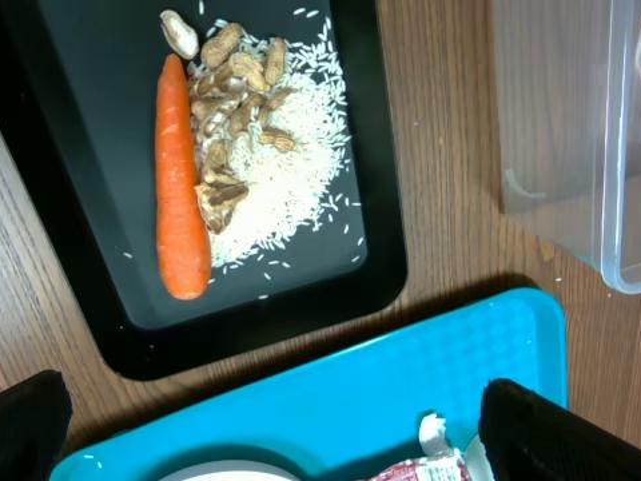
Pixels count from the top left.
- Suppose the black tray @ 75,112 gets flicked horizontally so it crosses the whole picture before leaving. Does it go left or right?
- Right
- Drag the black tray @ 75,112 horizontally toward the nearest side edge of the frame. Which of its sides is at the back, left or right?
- Right
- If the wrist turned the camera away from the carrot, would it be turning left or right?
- Right
